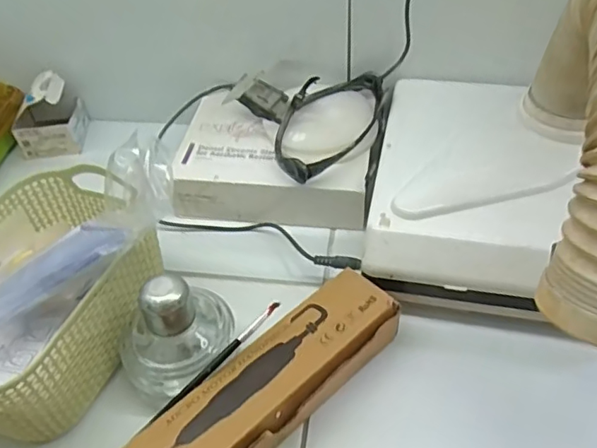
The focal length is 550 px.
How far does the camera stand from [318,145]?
460mm

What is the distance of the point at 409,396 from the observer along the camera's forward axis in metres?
0.370

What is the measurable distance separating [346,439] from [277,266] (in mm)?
170

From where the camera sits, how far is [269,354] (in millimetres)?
345

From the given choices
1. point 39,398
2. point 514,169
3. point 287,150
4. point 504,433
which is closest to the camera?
point 39,398

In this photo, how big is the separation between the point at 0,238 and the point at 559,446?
0.398 meters

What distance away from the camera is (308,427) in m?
0.352

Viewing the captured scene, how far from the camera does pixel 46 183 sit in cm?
41.9

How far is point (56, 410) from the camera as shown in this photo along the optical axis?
33.0cm

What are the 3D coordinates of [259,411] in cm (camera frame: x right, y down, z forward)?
(-2.2, 10.8, 31.9)

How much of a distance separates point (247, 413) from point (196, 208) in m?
0.206

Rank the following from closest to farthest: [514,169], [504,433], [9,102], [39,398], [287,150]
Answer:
1. [39,398]
2. [504,433]
3. [514,169]
4. [287,150]
5. [9,102]

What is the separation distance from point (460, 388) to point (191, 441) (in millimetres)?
180

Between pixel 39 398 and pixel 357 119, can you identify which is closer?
pixel 39 398

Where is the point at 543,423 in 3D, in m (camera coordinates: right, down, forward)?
(0.156, 0.127, 0.346)

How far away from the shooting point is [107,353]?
1.189ft

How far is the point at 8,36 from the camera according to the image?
655mm

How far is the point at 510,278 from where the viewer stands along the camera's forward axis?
353 mm

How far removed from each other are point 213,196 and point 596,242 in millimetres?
302

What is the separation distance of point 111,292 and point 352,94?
0.922ft

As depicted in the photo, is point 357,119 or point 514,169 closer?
point 514,169

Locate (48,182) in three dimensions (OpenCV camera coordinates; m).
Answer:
(-0.188, -0.031, 0.419)

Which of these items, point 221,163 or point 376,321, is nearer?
point 376,321
